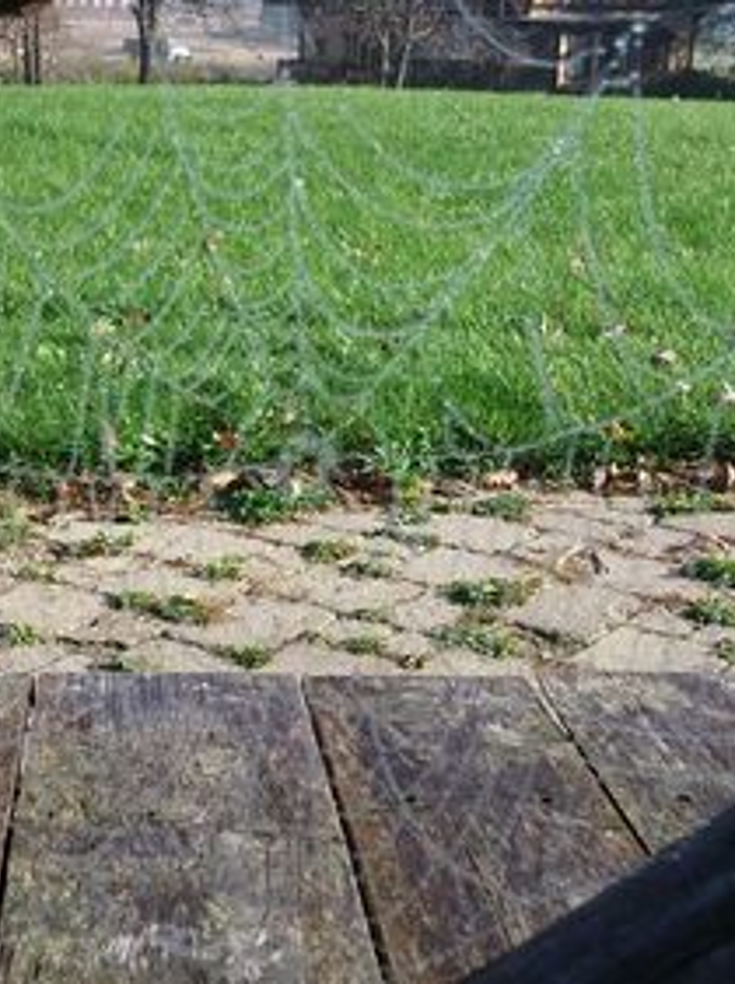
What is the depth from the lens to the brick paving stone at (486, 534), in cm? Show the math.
Opposite edges: (427, 524), (531, 537)
Actual span across the line of sight: about 27.6 cm
Span in pixels = sqrt((531 - 427)^2 + (537 - 524)^2) = 105 px
Focal length: about 1710 px
Distance from the camera = focal length * actual span / span in pixels = 1710 * 27.6 / 105 = 449.5 cm
